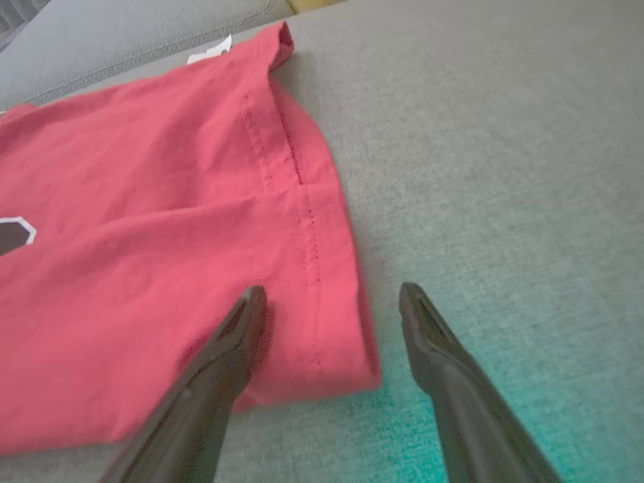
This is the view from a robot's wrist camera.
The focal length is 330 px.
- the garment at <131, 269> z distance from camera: 12.5 centimeters
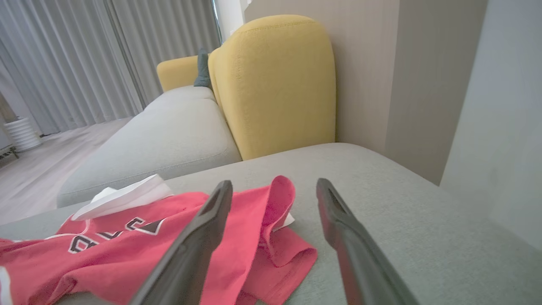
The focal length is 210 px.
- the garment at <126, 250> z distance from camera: 23.7 centimeters
